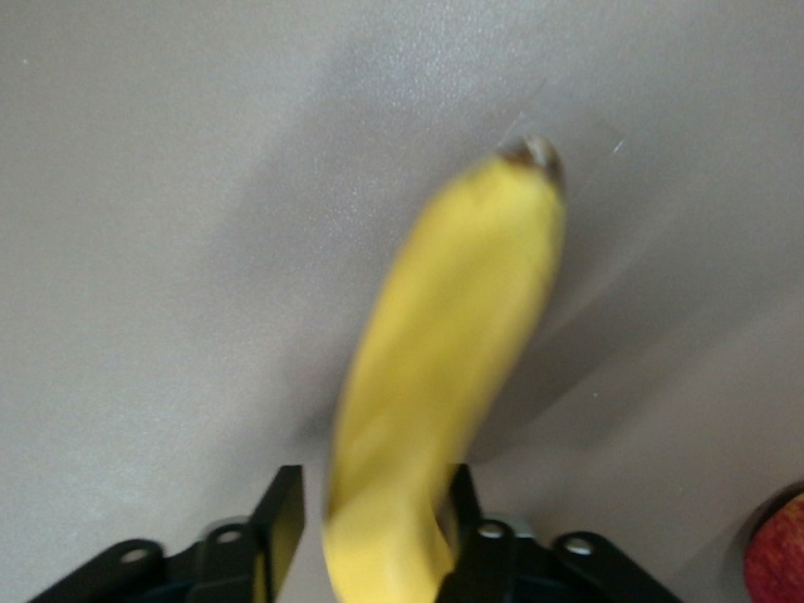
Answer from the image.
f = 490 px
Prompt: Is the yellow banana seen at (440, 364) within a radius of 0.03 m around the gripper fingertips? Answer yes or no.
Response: no

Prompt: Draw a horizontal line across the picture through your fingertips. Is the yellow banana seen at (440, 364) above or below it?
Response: above

